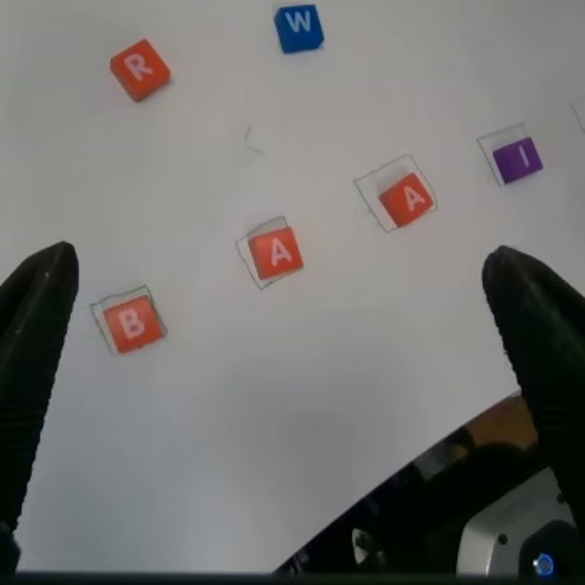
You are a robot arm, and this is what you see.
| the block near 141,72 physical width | 3.3 cm. |
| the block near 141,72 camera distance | 36.6 cm. |
